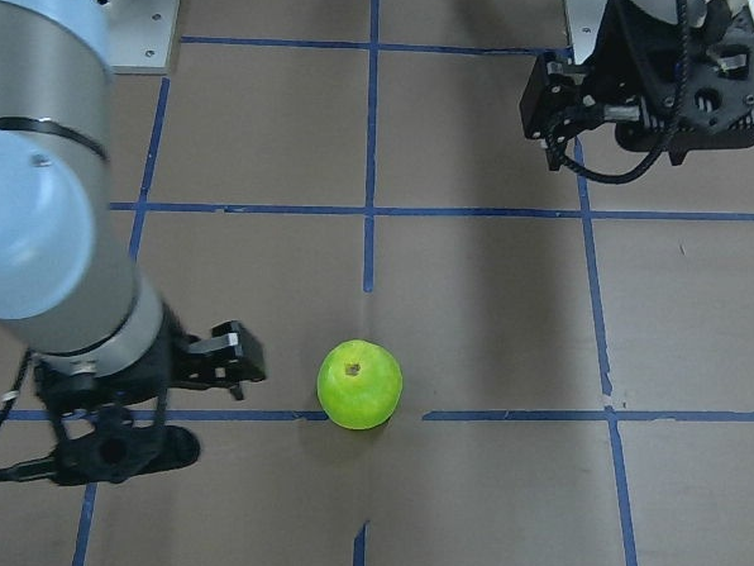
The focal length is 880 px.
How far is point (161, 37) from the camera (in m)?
1.073
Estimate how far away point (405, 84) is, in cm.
106.7
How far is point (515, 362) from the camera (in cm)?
88.8
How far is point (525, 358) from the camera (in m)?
0.890
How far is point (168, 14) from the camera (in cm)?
108.9
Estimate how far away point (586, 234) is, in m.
0.972
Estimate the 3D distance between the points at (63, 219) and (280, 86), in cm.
68.5
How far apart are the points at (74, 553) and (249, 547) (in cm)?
15.2
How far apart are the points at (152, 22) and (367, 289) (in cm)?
46.0
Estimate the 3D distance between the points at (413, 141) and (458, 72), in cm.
12.2
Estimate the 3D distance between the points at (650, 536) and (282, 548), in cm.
33.4
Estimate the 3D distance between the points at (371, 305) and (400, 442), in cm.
15.1
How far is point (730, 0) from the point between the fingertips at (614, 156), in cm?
19.5
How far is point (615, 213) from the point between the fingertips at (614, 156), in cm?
33.9
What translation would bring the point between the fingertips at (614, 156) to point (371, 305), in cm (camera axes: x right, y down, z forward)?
-20.0, 11.7, 25.5
